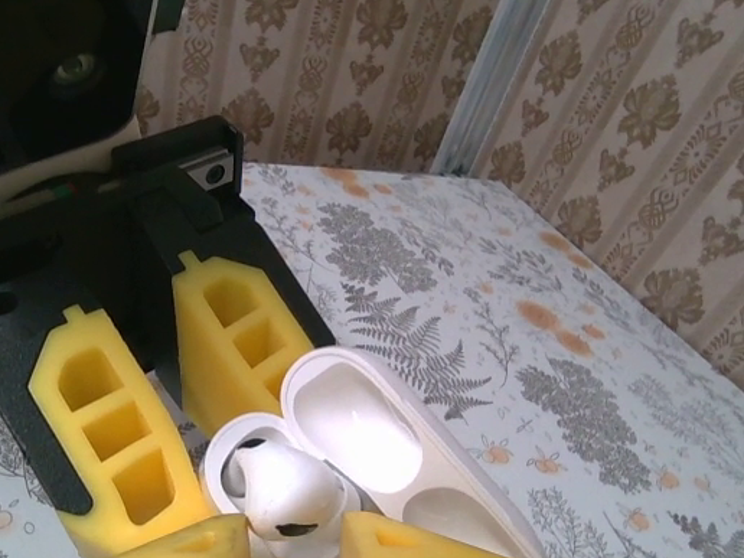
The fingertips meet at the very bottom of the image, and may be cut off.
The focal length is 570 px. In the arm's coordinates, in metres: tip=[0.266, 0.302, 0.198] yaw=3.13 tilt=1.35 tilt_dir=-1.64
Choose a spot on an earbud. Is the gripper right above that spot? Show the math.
Earbud: at (279, 492)
Where the gripper would land: (292, 548)
Gap right in the image ~ -0.004 m
Gap up in the image ~ 0.003 m
Image right, in the arm's axes = (cos(yaw), sin(yaw)) = (cos(3.13), sin(3.13)) = (-1.000, 0.012)
Image up, in the arm's axes = (-sin(yaw), cos(yaw)) = (-0.012, -1.000)
Move = gap right * image right + gap up * image up = -0.004 * (-1.000, 0.012) + 0.003 * (-0.012, -1.000) = (0.004, -0.003) m
New position = tip + move = (0.266, 0.302) + (0.004, -0.003) = (0.270, 0.299) m
Distance to move = sqrt(0.004**2 + (-0.003)**2) = 0.005 m
Lined up (within 0.02 m)? 0.005 < 0.02, so yes
